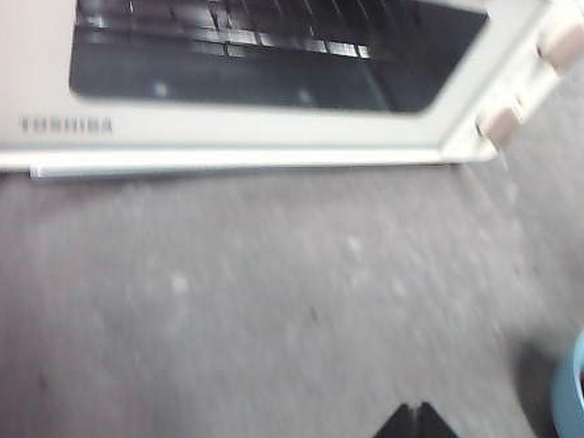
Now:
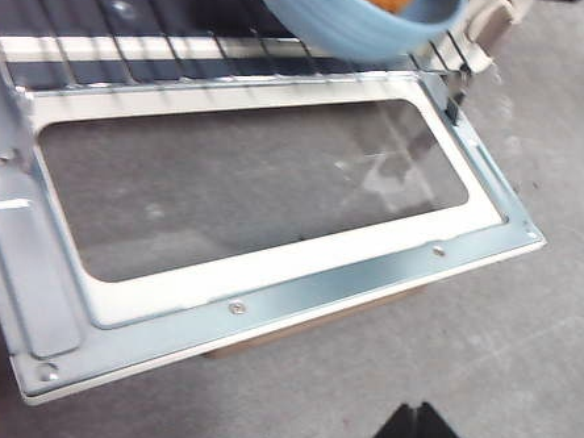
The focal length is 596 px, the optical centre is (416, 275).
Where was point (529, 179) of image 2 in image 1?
[530, 263]
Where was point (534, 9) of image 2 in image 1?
[540, 100]
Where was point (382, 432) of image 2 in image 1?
on the gripper
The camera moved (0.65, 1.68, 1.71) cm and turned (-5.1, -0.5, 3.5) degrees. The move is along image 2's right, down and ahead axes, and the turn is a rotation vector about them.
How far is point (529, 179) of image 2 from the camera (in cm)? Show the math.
Same point in image 1: (530, 263)
Lens distortion: small
With the camera's turn undone = (530, 263) rotated by (5.1, 0.5, -3.5) degrees = (534, 202)
Shift in y = 202 - 179 = 23 px
Pixels from centre = 202 - 275 = -73 px
Depth = (focal length * move down - pixels from centre * move ahead) / shift = (596 * 1.68 - (-73) * 1.71) / 23 = (1001.28 - (-124.83)) / 23 = 1126.11 / 23 = 49.0 cm
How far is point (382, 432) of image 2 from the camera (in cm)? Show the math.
Same point in image 1: it moves with the camera, so can't triangulate
Depth by eye ~ 10.7 cm
